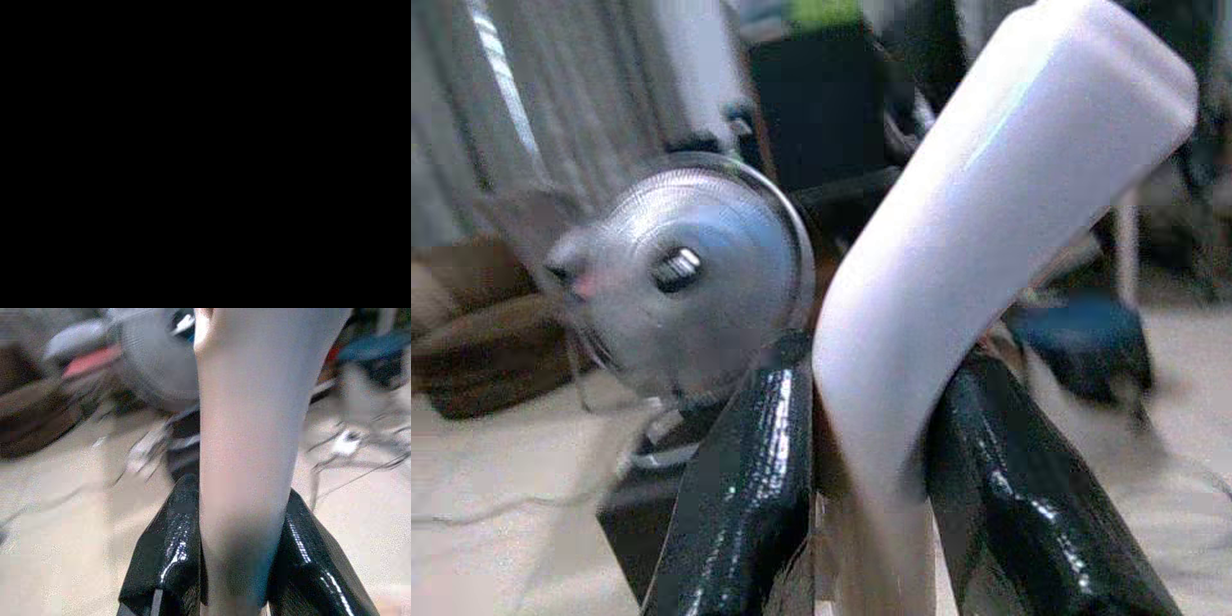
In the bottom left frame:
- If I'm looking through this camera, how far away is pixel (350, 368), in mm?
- ~992 millimetres
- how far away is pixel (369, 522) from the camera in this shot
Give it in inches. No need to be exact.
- ~31 inches
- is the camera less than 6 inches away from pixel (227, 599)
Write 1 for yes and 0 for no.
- 1
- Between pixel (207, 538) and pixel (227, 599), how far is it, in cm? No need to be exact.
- ~2 centimetres
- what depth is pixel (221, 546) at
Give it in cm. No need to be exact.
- ~6 centimetres
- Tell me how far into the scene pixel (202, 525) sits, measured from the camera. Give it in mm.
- ~65 millimetres
